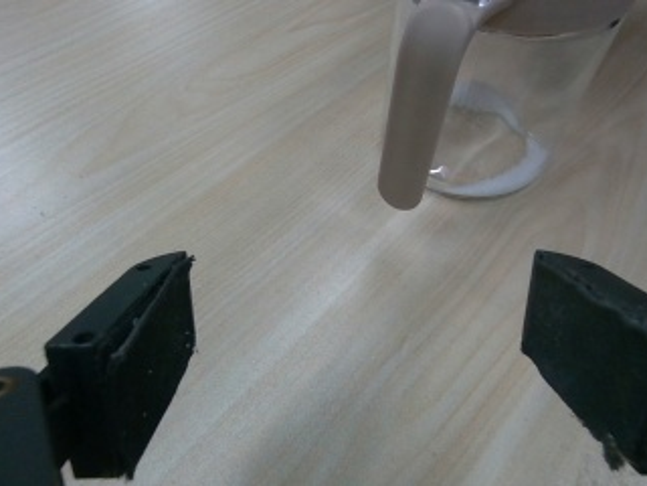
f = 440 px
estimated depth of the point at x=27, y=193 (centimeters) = 20.0
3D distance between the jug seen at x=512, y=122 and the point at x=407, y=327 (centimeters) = 8.8
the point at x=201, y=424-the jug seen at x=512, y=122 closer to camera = point at x=201, y=424
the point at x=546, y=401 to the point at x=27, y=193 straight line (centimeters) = 23.0
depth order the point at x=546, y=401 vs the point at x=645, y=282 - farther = point at x=645, y=282
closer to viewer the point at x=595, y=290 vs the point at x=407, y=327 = point at x=595, y=290
